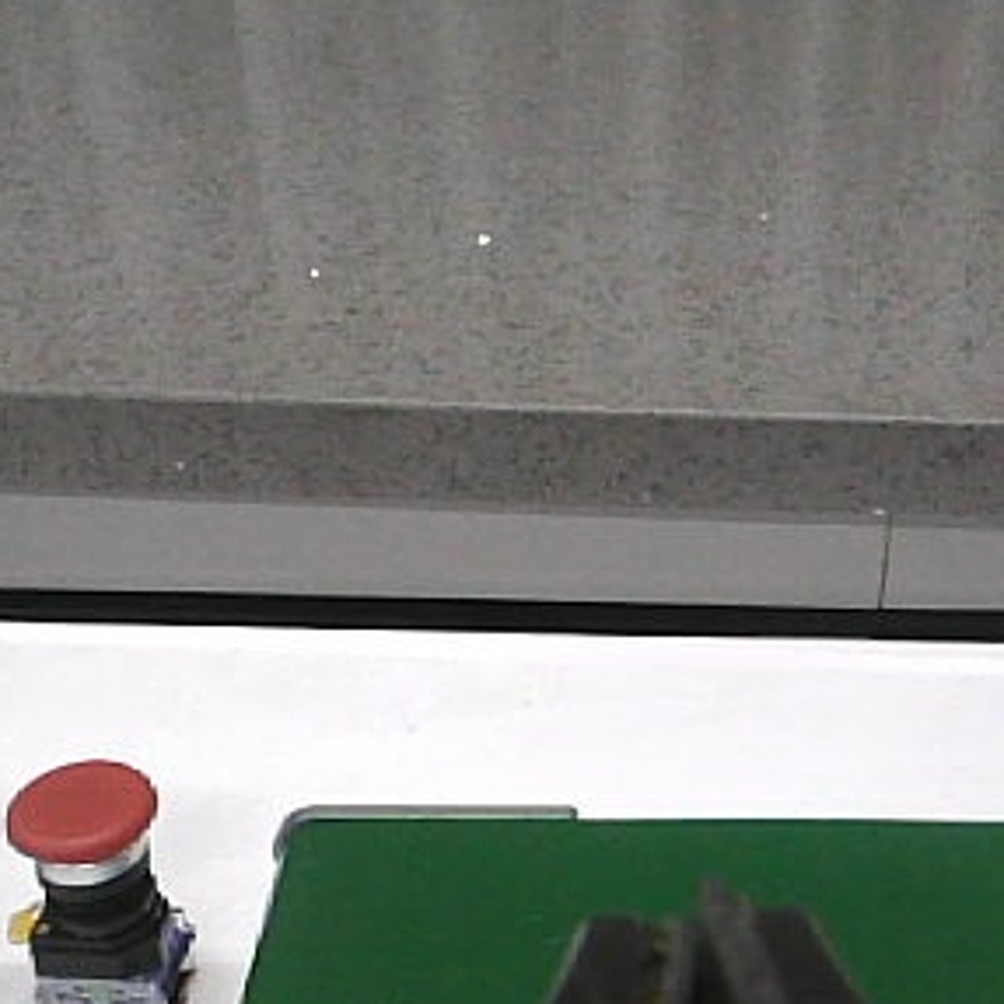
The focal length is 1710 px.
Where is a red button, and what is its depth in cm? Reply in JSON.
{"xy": [78, 813], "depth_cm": 44.7}
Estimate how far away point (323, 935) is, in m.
0.42
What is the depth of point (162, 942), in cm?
47.5
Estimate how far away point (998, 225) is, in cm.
74.3
